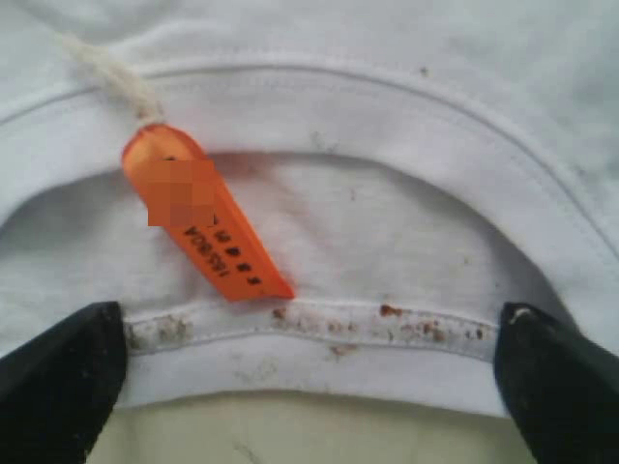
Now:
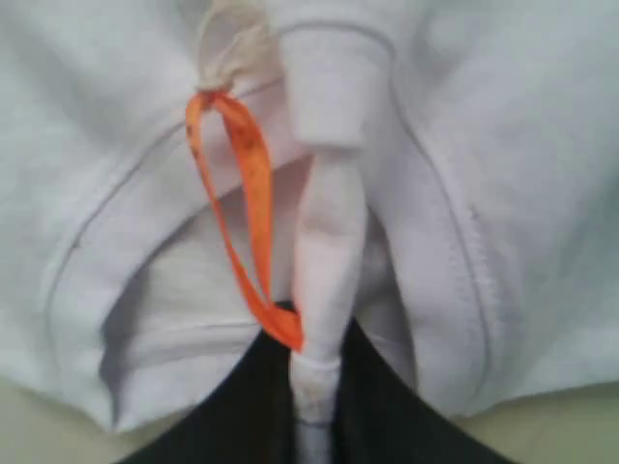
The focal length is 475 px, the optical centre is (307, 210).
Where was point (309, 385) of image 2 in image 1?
moved
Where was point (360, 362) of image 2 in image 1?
on the gripper
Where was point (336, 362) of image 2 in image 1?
moved
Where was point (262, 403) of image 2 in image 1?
on the gripper
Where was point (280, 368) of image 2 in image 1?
on the gripper
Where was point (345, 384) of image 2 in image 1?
on the gripper
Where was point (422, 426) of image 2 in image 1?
on the gripper
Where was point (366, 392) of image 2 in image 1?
on the gripper
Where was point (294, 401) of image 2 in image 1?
on the gripper
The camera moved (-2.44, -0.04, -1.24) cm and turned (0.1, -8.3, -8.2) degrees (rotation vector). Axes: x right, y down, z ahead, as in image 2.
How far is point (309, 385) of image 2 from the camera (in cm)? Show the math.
Match in image 1: it moved, so can't triangulate
Depth ≈ 8.6 cm
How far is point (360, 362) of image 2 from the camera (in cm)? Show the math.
Match in image 1: it moves with the camera, so can't triangulate
Depth ≈ 8.6 cm
